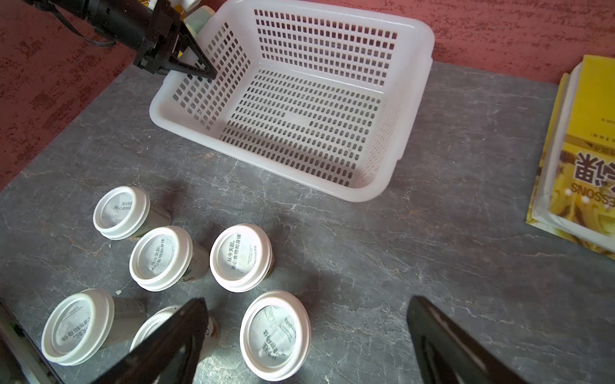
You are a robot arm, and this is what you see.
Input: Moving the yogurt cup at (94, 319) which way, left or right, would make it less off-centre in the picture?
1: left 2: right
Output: 2
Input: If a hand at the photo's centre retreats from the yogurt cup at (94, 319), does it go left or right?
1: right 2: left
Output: 1
